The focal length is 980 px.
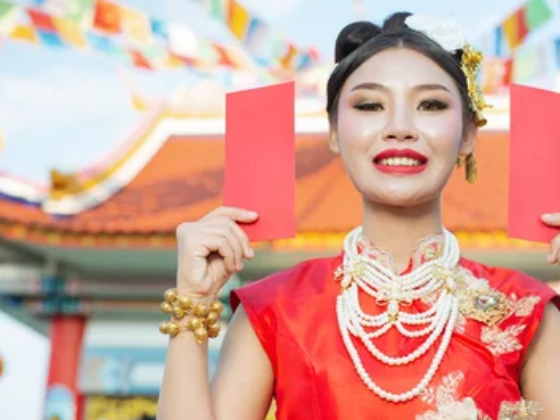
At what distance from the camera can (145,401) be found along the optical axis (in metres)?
7.01

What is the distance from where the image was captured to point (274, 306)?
1.92 m

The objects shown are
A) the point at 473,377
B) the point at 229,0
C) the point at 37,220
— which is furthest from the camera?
the point at 37,220

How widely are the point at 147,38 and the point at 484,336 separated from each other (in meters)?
4.08

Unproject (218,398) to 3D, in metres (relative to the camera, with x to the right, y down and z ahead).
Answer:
(-0.12, 0.36, 1.86)

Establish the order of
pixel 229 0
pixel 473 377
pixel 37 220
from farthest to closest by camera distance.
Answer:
pixel 37 220 > pixel 229 0 > pixel 473 377

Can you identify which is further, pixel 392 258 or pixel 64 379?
pixel 64 379

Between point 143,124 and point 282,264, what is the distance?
145 centimetres

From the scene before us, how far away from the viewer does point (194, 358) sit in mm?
1758

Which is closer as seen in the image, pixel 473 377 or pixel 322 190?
pixel 473 377

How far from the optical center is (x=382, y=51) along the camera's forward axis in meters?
1.98

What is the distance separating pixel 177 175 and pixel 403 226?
16.7 feet

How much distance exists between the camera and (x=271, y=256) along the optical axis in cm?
658

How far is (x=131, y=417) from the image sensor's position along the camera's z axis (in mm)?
6999

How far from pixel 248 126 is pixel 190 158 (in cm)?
515

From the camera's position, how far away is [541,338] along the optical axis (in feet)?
6.25

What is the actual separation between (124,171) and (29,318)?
173 cm

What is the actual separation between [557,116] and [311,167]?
4949 millimetres

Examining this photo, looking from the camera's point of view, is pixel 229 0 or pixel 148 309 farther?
pixel 148 309

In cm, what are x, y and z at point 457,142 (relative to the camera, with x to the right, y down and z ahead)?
(35, -13, 192)

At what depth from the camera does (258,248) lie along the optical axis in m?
6.35

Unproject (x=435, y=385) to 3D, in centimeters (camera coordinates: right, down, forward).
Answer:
(28, 32, 179)

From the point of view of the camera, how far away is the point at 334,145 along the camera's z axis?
2.07 metres
